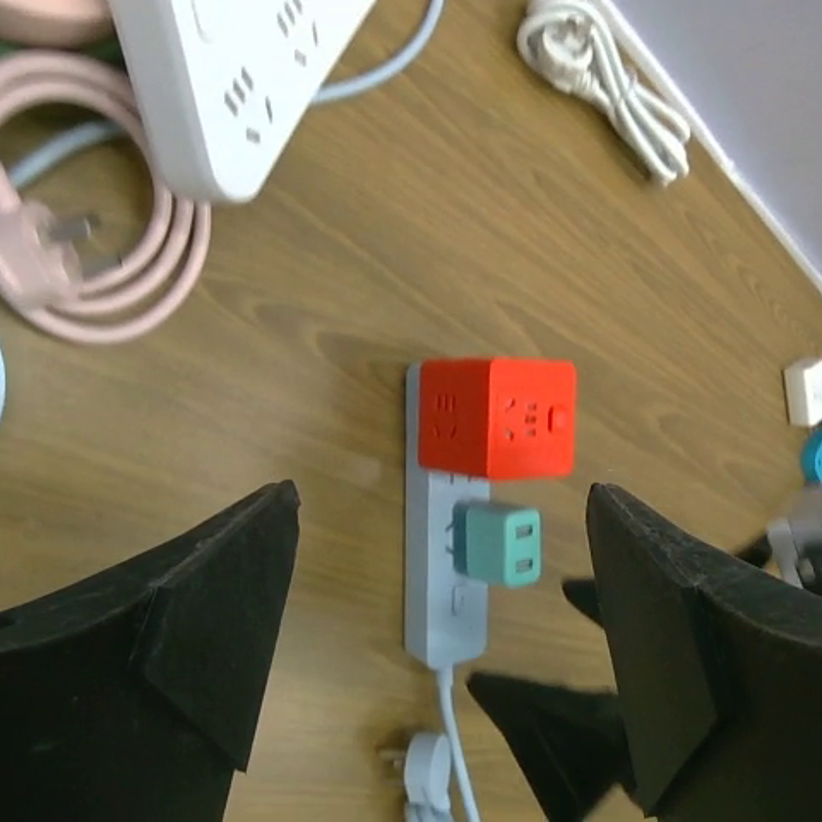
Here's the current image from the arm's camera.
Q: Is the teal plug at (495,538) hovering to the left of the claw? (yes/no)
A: No.
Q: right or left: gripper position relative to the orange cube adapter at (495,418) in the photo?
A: Left.
